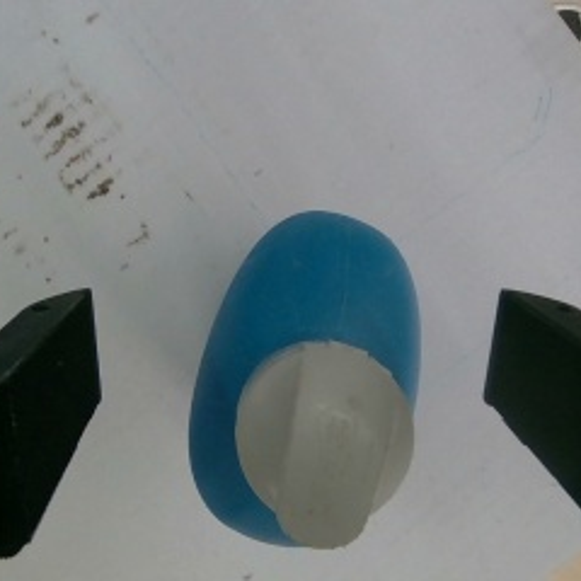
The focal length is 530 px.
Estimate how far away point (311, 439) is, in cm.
9.0
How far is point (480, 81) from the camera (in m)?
0.29
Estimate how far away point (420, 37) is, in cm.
29.0
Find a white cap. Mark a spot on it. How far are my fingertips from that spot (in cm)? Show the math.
Where the fingertips would meet: pixel (285, 320), depth ~ 11.2 cm
White cap: pixel (325, 412), depth ~ 9.1 cm
Forward = object depth - fingertip depth = 9.1 - 11.2 = -2.1 cm
Right of the fingertips ~ 0.5 cm
Down from the fingertips ~ 1.5 cm
Total distance = sqrt(forward**2 + right**2 + down**2) = sqrt((-2.1)**2 + 0.5**2 + 1.5**2) = 2.6 cm
